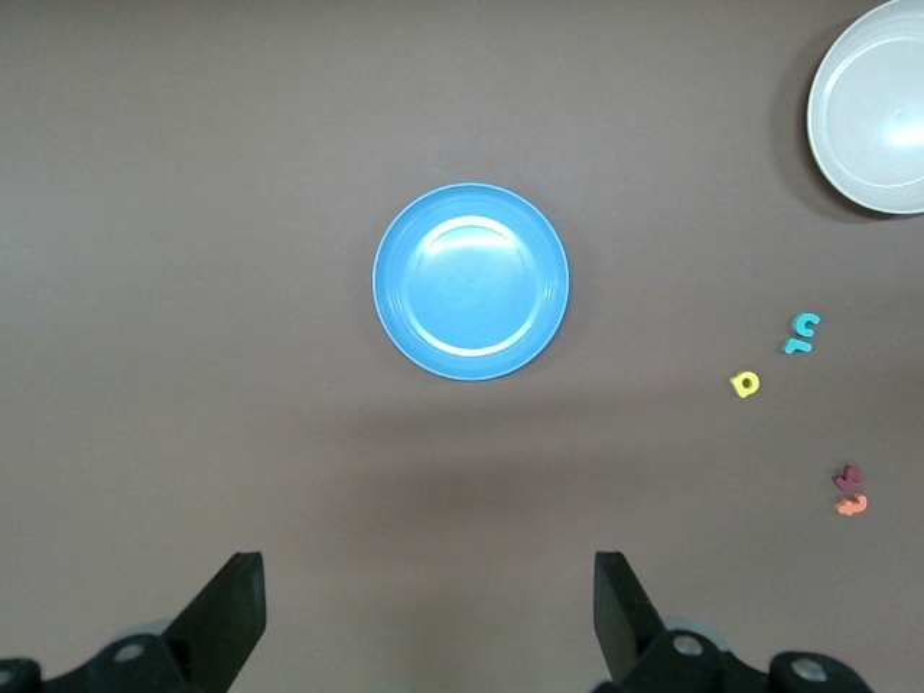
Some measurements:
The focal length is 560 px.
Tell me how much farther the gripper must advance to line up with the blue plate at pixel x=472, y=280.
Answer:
42.8 cm
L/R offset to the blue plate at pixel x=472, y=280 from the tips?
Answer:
right by 1.6 cm
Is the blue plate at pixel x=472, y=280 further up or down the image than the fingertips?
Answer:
up
